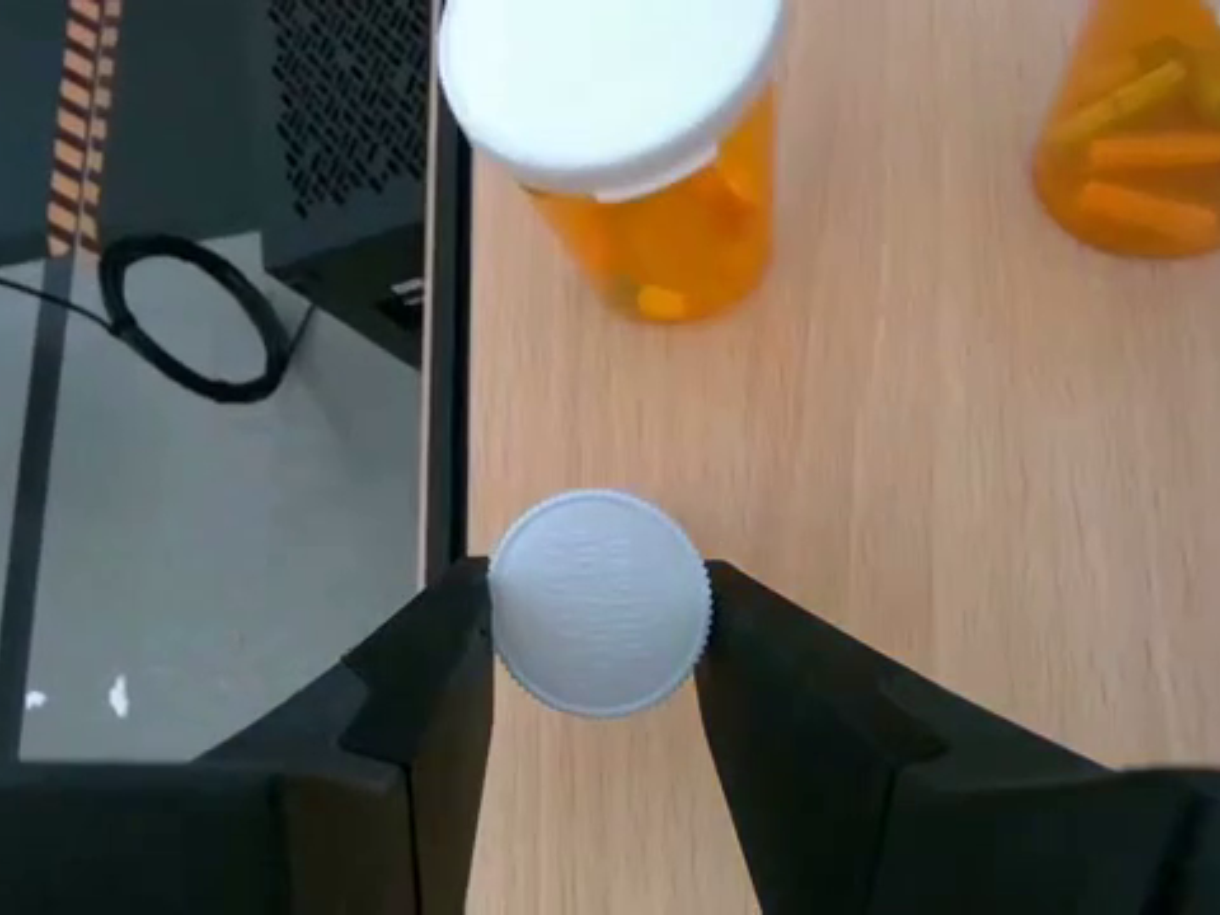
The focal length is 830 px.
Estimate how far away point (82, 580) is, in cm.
131.7
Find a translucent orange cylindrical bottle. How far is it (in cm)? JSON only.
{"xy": [613, 97], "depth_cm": 10.0}
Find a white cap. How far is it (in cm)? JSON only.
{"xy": [601, 588], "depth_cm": 9.3}
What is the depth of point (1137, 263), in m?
0.14
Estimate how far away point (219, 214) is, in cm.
136.7
